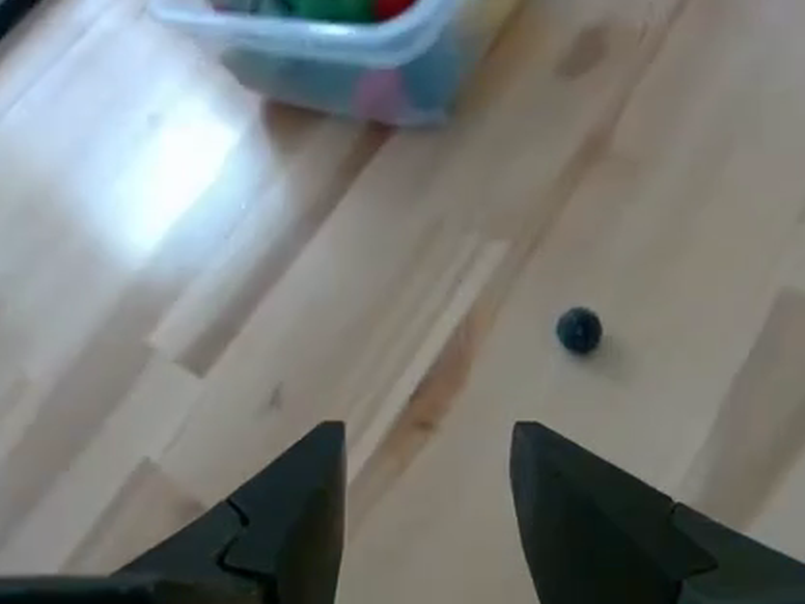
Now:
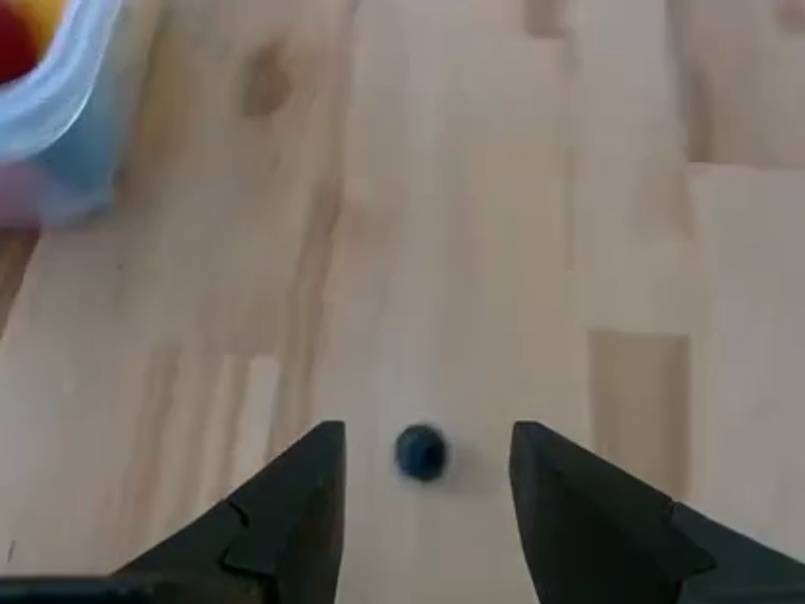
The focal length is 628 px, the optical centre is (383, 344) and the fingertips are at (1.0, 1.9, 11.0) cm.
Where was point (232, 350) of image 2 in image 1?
[480, 232]
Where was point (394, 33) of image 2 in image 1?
[717, 20]
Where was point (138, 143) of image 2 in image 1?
[472, 85]
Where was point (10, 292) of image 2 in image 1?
[361, 167]
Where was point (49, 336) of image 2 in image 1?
[372, 198]
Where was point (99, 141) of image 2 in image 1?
[442, 74]
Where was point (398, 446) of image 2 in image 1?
[560, 321]
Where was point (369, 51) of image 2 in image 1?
[686, 34]
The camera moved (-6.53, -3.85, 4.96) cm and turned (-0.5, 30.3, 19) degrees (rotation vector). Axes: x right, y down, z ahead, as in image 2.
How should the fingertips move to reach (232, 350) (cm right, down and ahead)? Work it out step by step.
In image 1: (480, 232)
Lens distortion: small
Corrected for the turn = (480, 232) rotated by (0.5, -30.3, -19) degrees = (93, 249)
Parallax in x = 93 - 232 = -139 px
Pixels from centre = 93 - 383 = -290 px
Depth = (focal length · move right - pixels from centre · move ahead) / parallax = (628 · (-6.53) - (-290) · 4.96) / (-139) = (-4100.84 - (-1438.4)) / (-139) = -2662.44 / (-139) = 19.2 cm
Right of the camera = (x - centre x) · depth / focal length = (232 - 383) · 19.2 / 628 = -4.6 cm
Down from the camera = (y - centre y) · depth / focal length = (350 - 344) · 19.2 / 628 = 0.2 cm
From the fingertips = (right, down, depth) - fingertips = (-4.6, 0.2, 19.2) - (1.0, 1.9, 11.0) = (-5.6, -1.7, 8.2) cm
Between the fingers? no
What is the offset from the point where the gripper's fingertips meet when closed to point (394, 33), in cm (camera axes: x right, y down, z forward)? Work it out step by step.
In image 1: (717, 20)
Lens distortion: small
Corrected for the turn = (717, 20) rotated by (0.5, -30.3, -19) degrees = (253, 8)
Parallax in x = 253 - 394 = -141 px
Pixels from centre = 253 - 383 = -130 px
Depth = (focal length · move right - pixels from centre · move ahead) / parallax = (628 · (-6.53) - (-130) · 4.96) / (-141) = (-4100.84 - (-644.8)) / (-141) = -3456.04 / (-141) = 24.5 cm
Right of the camera = (x - centre x) · depth / focal length = (394 - 383) · 24.5 / 628 = 0.4 cm
Down from the camera = (y - centre y) · depth / focal length = (33 - 344) · 24.5 / 628 = -12.1 cm
From the fingertips = (right, down, depth) - fingertips = (0.4, -12.1, 24.5) - (1.0, 1.9, 11.0) = (-0.6, -14.0, 13.5) cm
Between the fingers? no
